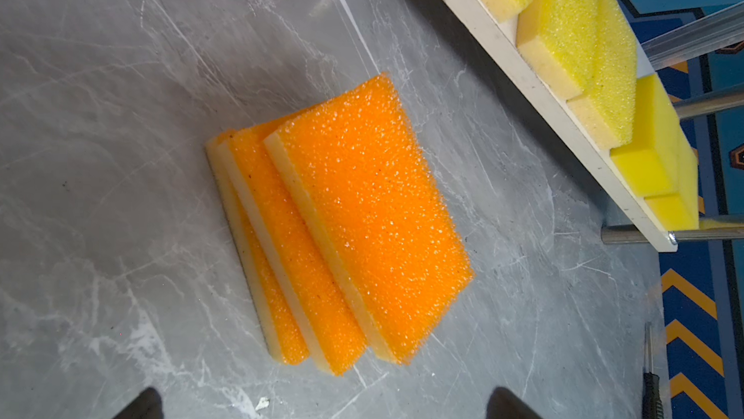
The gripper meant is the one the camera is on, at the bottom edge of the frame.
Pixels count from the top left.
[request] sideways move needed to align with the orange-topped rectangular foam sponge at (346,152)? No need to be exact.
[reply] 11 millimetres right
[request] Which way, up or down in its own camera frame, should the end effector shift to point directly at the orange-topped rectangular foam sponge at (346,152)?
[reply] up
[request] How far does the hand need to go straight ahead to be even with the orange-topped rectangular foam sponge at (346,152)? No need to be exact.
[reply] 83 millimetres
